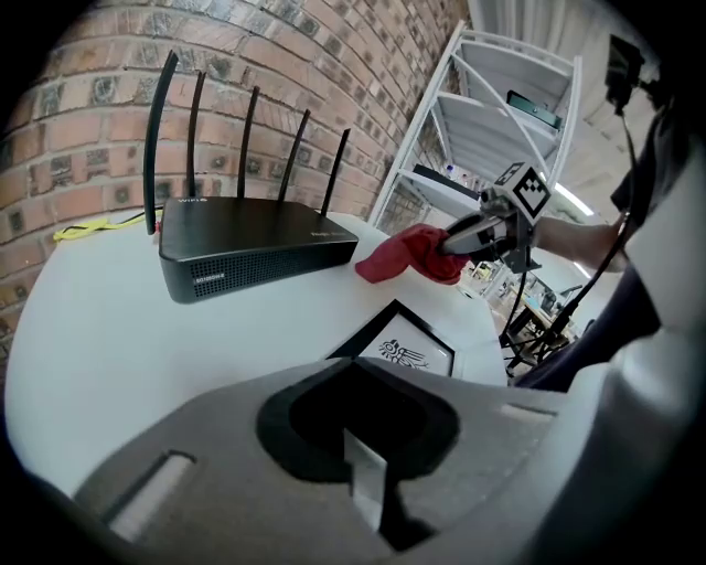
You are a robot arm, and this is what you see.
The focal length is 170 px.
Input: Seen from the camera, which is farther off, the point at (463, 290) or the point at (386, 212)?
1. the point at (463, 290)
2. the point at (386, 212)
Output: 2. the point at (386, 212)
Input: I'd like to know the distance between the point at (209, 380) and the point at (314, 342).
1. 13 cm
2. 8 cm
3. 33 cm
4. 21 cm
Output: 2. 8 cm
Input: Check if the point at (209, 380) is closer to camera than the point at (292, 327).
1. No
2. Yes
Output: 2. Yes
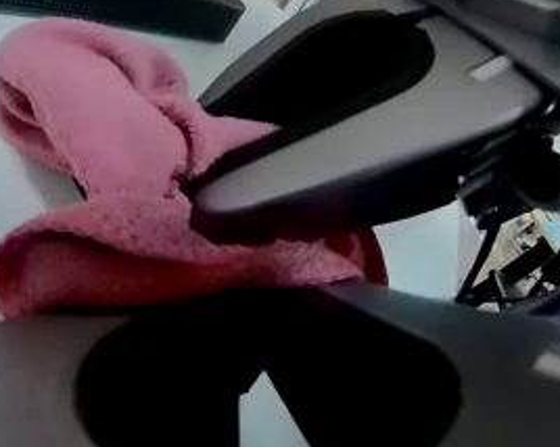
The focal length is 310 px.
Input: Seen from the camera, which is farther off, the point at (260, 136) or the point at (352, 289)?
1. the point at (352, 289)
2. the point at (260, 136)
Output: 2. the point at (260, 136)
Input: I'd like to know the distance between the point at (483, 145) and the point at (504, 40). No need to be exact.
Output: 4 cm
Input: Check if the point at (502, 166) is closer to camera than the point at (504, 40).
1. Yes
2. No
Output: 2. No
